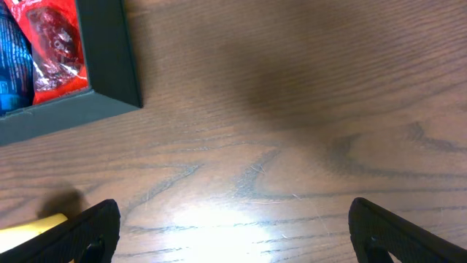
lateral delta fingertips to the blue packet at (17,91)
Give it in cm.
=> 22.4 centimetres left
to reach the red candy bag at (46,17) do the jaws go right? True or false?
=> false
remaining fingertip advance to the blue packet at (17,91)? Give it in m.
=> 0.166 metres
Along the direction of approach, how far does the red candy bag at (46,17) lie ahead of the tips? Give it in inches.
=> 7.0 inches
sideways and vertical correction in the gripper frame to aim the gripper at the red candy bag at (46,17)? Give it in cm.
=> 18.0 centimetres left, 7.6 centimetres up
